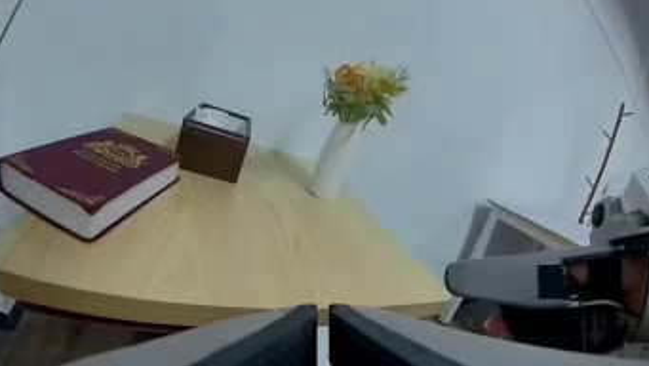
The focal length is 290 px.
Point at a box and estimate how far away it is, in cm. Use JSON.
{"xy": [216, 145], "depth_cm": 49.9}
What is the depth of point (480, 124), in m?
1.124
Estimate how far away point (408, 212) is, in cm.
114.3
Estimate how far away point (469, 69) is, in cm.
100.8
